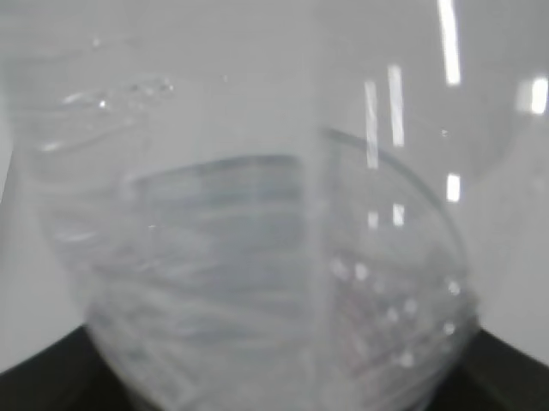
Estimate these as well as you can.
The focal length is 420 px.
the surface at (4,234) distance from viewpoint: 45.6 cm
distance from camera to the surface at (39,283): 43.1 cm
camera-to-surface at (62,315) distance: 41.6 cm
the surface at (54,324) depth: 41.2 cm
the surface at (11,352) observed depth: 40.2 cm
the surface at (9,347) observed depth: 40.4 cm
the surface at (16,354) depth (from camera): 40.1 cm
